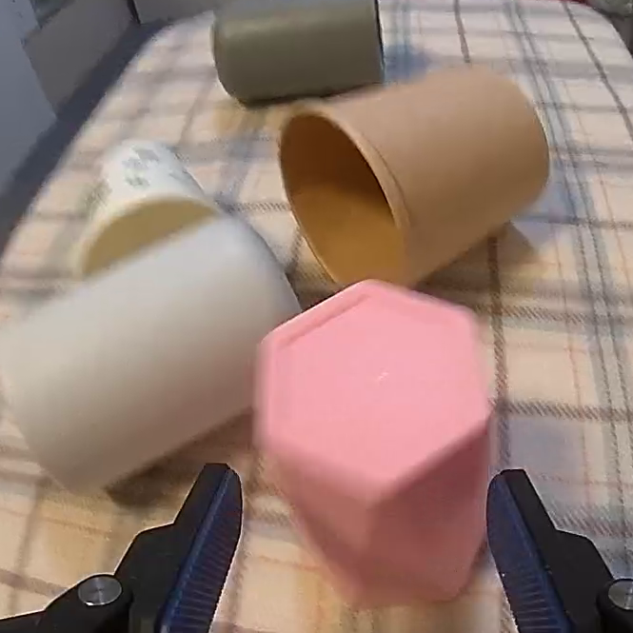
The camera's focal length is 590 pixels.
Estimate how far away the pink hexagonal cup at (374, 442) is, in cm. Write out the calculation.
Physical size ~ 4.6 cm
Endpoints: (260, 447), (489, 439)
Size in pixels = sqrt((489 - 260)**2 + (447 - 439)**2) = 229 px
Distance = focal length * physical size / size in pixels = 590 * 4.6 / 229 = 11.9 cm
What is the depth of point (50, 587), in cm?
18.9
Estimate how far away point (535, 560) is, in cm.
8.5
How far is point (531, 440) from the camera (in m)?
0.21
